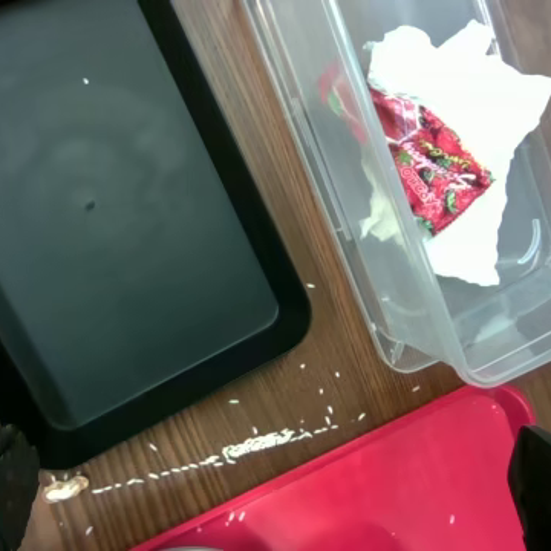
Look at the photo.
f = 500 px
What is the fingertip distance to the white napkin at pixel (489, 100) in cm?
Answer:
about 32.4 centimeters
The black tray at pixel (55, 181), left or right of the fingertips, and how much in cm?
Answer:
13.4 centimeters to the left
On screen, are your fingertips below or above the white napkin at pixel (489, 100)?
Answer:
below
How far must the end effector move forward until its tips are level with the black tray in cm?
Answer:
about 22.9 centimeters
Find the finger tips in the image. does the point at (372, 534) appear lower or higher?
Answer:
lower
